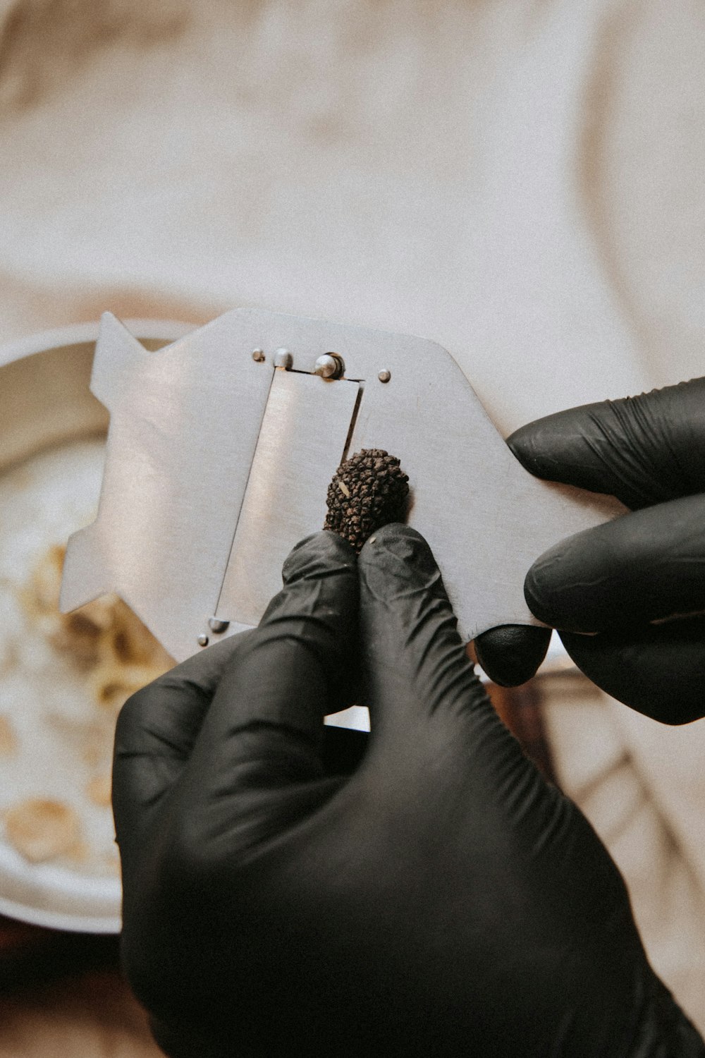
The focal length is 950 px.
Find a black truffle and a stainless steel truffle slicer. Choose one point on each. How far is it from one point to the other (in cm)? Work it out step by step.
Black truffle: at (366, 495), depth ≈ 22.1 cm
Stainless steel truffle slicer: at (277, 461), depth ≈ 23.9 cm
Offset in the image plane ≈ 2.4 cm
Depth offset = 23.9 - 22.1 = 1.8 cm
Total distance = √(offset in the image plane² + depth offset²) = √(2.4² + 1.8²) = 3.0 cm
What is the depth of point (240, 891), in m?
0.184
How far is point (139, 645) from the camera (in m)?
0.297
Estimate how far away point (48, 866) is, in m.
0.274
